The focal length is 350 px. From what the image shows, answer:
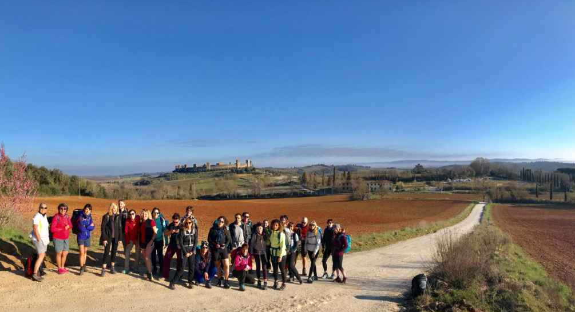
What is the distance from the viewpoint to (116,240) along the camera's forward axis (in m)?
9.50

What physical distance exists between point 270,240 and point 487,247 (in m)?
11.4

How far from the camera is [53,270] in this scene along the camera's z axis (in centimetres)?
920

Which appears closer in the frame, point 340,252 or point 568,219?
point 340,252

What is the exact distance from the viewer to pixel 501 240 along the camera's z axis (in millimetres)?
20104

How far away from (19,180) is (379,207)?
6957 centimetres

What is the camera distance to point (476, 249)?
37.8 ft

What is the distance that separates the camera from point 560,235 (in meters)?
35.1

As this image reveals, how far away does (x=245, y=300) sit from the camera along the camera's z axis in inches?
324

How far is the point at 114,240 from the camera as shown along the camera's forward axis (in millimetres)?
9517

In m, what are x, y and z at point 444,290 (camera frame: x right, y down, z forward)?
(4.21, 3.60, 9.41)

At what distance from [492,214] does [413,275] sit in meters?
57.0

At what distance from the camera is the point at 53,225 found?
29.0 ft

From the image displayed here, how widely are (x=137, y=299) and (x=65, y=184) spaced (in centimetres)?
6450

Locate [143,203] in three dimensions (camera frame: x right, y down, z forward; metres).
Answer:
(-25.73, 8.55, 62.80)

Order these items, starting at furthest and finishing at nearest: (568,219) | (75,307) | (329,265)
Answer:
1. (568,219)
2. (329,265)
3. (75,307)

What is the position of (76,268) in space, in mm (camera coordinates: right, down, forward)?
(-5760, 3095, 9628)

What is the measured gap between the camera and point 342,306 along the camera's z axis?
8.29m

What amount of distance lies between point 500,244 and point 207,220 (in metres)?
27.2

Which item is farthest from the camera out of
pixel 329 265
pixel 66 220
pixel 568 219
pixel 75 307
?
pixel 568 219

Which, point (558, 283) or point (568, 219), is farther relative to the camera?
point (568, 219)

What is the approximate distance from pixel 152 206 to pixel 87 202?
9.45 meters
